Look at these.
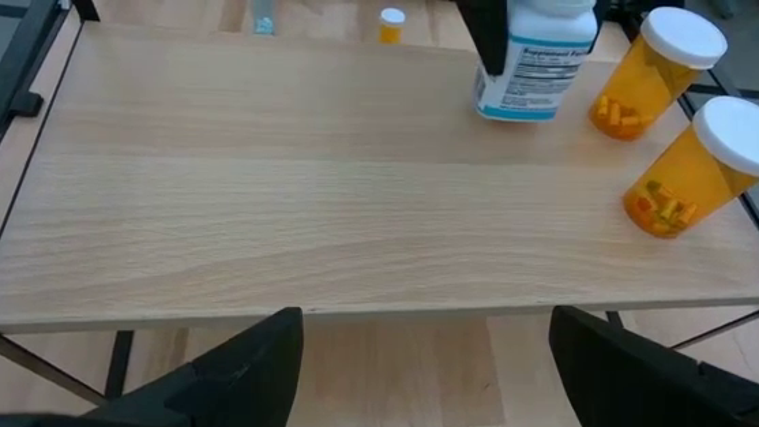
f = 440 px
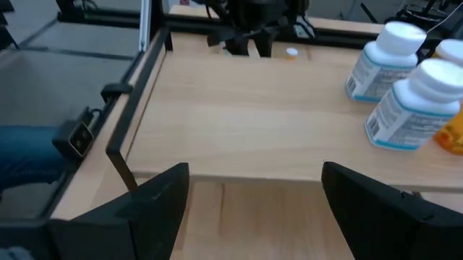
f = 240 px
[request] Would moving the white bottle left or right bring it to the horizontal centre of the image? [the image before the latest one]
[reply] left
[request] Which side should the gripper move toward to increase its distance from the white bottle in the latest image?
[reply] left
